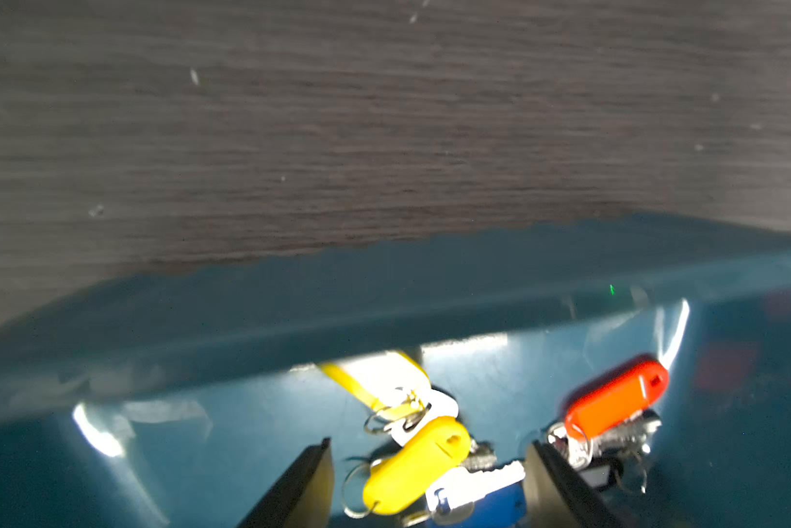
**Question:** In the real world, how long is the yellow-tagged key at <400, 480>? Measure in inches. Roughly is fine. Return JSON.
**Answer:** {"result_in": 2}

